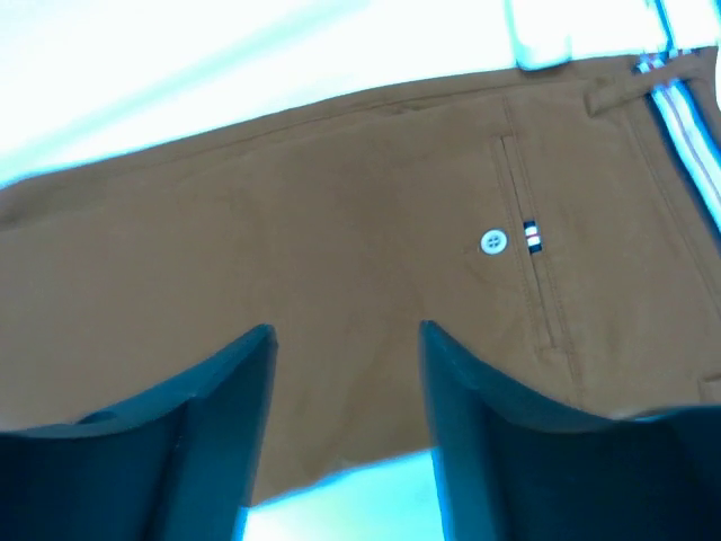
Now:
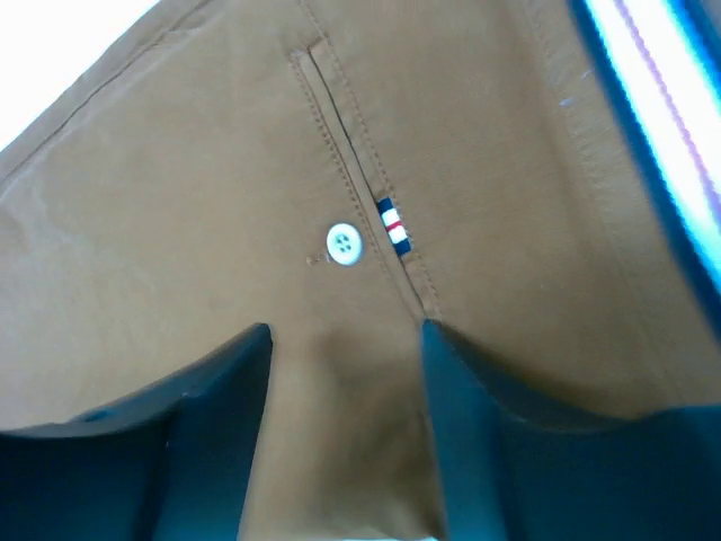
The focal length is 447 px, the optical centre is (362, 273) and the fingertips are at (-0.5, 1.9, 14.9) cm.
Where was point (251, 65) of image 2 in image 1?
[457, 138]
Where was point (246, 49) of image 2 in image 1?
[456, 128]
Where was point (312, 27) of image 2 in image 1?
[509, 127]
